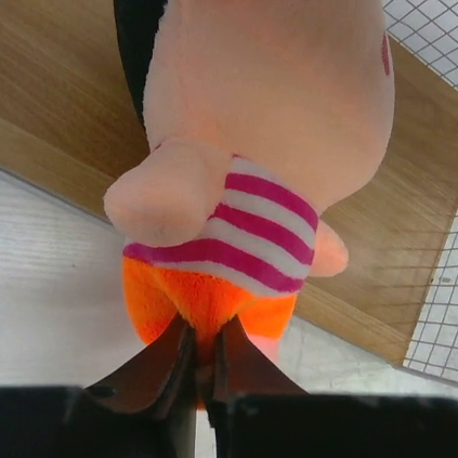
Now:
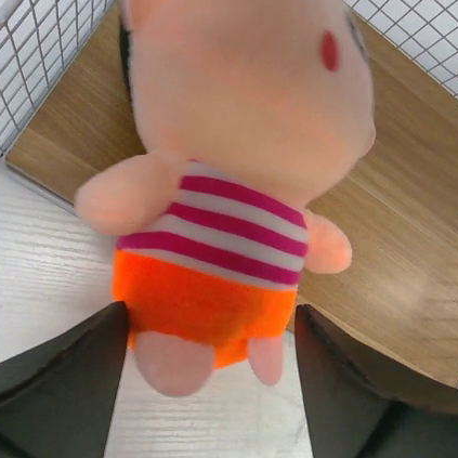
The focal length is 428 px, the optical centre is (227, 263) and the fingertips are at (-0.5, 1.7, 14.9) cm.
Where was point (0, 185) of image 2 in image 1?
out of view
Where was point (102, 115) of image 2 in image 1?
[28, 73]
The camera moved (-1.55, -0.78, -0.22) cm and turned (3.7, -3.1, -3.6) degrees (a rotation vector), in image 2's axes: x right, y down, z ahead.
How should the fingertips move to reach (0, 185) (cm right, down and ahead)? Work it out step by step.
Match in image 1: out of view, so can't triangulate
Estimated depth ≈ 20.7 cm
Right of the camera = (x - centre x) * depth / focal length = (0 - 227) * 20.7 / 428 = -11.0 cm
Down from the camera = (y - centre y) * depth / focal length = (185 - 263) * 20.7 / 428 = -3.8 cm
From the fingertips = (right, down, depth) - fingertips = (-11.0, -3.8, 20.7) - (-0.5, 1.7, 14.9) = (-10.5, -5.5, 5.8) cm
Is that point where the fingertips would close? no
